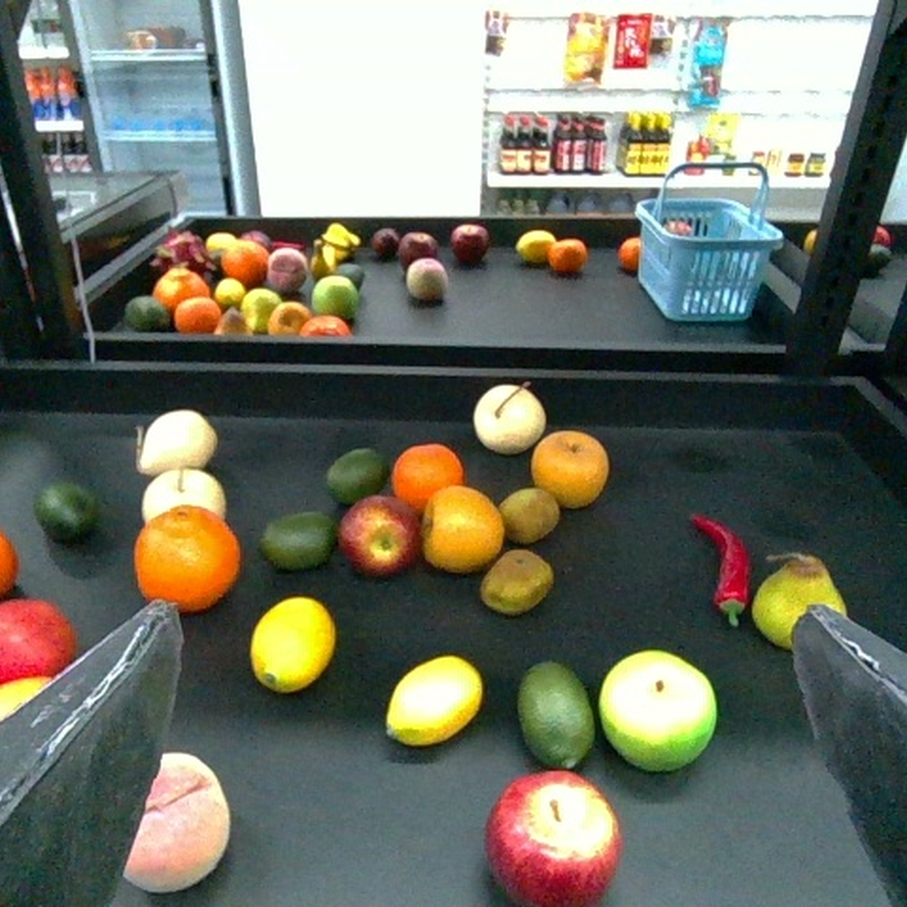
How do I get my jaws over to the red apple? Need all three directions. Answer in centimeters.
Right by 7.1 centimeters; down by 35.4 centimeters; forward by 20.3 centimeters.
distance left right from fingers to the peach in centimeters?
Left by 15.8 centimeters.
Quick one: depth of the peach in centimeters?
45.6 centimeters.
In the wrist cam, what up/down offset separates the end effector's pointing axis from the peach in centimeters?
Down by 34.9 centimeters.
